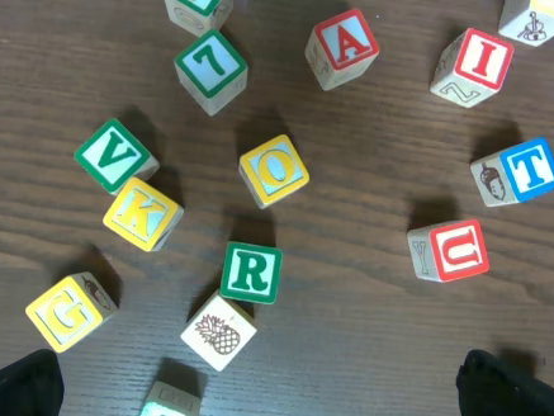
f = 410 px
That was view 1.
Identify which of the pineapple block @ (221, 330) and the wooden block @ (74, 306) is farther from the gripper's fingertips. the wooden block
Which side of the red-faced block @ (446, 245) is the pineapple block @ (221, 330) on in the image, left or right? left
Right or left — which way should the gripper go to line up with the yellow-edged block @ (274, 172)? right
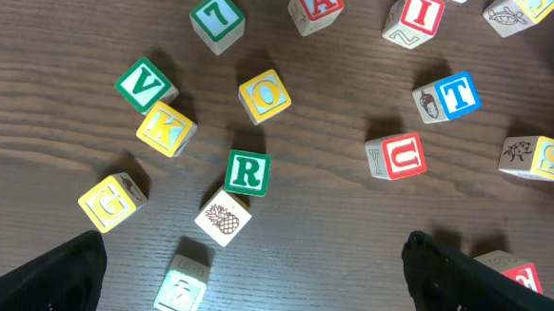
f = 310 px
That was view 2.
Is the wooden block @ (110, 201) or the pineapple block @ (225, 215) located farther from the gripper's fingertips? the wooden block
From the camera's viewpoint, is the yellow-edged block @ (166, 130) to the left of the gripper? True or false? true
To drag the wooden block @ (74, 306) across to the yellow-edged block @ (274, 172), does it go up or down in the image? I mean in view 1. up
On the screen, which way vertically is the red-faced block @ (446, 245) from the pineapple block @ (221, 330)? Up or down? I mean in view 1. up
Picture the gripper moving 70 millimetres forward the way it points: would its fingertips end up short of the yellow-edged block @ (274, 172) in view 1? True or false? true
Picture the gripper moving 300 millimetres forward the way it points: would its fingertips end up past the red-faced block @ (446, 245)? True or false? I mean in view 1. true
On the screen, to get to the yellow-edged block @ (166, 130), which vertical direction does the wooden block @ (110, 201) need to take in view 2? up
